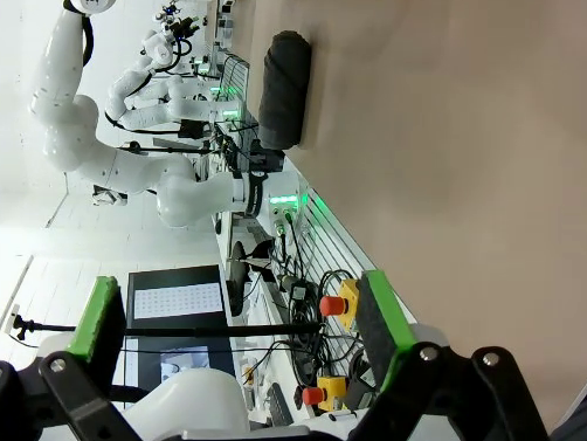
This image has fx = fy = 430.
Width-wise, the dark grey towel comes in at 3.1 in.
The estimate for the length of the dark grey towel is 8.4 in.
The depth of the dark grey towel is 28.4 in.
